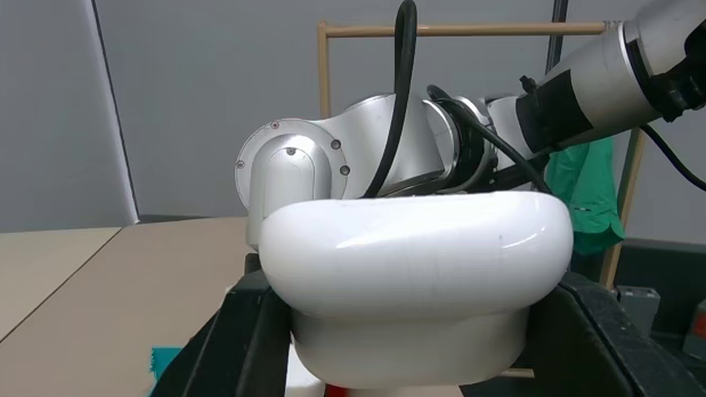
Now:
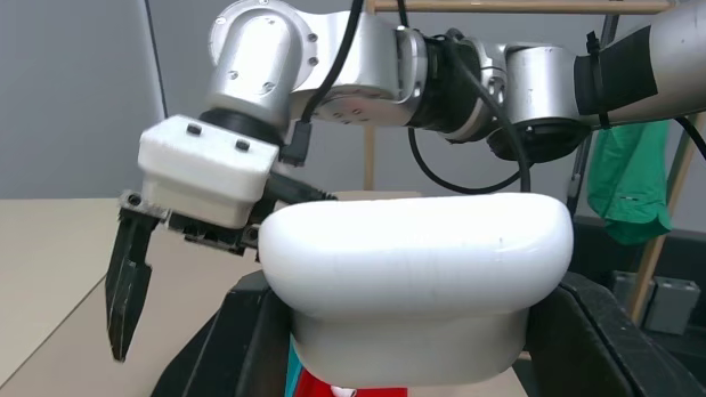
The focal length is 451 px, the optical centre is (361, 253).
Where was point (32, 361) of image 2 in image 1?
out of view
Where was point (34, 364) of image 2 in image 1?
out of view
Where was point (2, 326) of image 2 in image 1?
out of view
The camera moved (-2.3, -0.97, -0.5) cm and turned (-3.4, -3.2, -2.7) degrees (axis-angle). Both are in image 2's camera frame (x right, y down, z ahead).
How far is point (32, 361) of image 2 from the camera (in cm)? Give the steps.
In image 1: out of view, so can't triangulate
Depth by eye ≈ 35.9 cm
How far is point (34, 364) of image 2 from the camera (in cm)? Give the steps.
In image 1: out of view, so can't triangulate
Depth by eye ≈ 35.6 cm
